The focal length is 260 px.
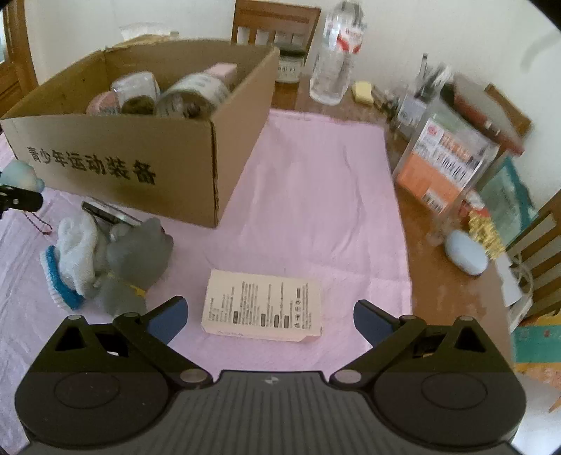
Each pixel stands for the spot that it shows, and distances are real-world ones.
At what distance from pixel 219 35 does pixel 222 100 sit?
1164 mm

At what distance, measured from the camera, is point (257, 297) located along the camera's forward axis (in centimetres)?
18.3

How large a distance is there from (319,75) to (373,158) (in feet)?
0.627

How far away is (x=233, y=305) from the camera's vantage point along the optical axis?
17.7cm

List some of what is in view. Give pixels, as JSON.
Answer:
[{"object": "pale flat carton", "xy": [262, 307]}]

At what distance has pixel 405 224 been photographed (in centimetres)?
26.4

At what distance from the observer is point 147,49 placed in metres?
0.277

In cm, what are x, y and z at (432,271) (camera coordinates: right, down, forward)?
(16.8, 3.2, 23.4)

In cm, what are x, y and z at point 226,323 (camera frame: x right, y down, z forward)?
(-3.0, 5.6, 16.9)

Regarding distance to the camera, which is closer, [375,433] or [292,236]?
[375,433]

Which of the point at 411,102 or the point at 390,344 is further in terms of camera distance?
the point at 411,102

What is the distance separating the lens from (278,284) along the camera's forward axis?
19.2 centimetres

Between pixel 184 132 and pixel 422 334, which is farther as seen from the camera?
pixel 184 132

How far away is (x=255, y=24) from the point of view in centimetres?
88.5

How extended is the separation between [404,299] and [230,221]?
0.567 feet

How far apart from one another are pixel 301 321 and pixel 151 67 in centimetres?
39.9

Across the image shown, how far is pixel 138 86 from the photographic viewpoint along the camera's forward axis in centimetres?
21.1

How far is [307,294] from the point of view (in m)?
0.190
